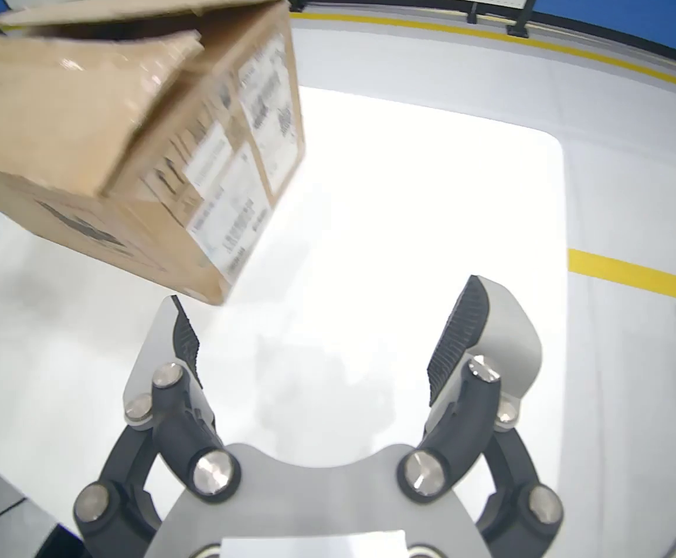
**How far from the surface at (352, 65) is the surface at (635, 101) in mm?**
Approximately 1537 mm.

**Which of the surface at (352, 65) and the surface at (418, 186) is the camera farther from?**
It's the surface at (352, 65).

**The surface at (546, 16) and the surface at (632, 222): distance in mm?**
My estimate is 1519 mm.

